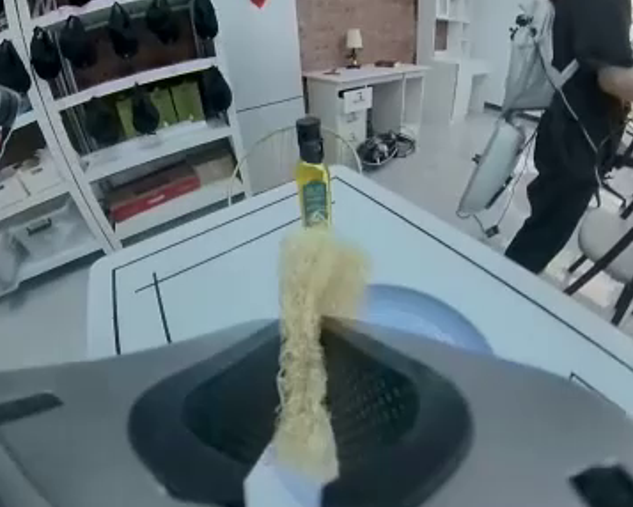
Find which of the plate seen at <429, 318> and the spot at <194, 139> lies farther from the camera.
Probably the spot at <194, 139>.
Quick one: depth of the spot at <257, 62>? I need it in m.
Looks like 1.31 m.
Can you tell how far the spot at <348, 128> is from the camera? I need it in m.
Looks like 2.05 m.
in the picture how much farther away the spot at <85, 171> is than the spot at <437, 240>
I need it in m.
Approximately 0.75 m.
Would the spot at <369, 15> be more than 0.86 m from the camera in this shot?
Yes.
How far back from the lens is the spot at <428, 158>? I need it in m.
Estimated at 2.20 m.
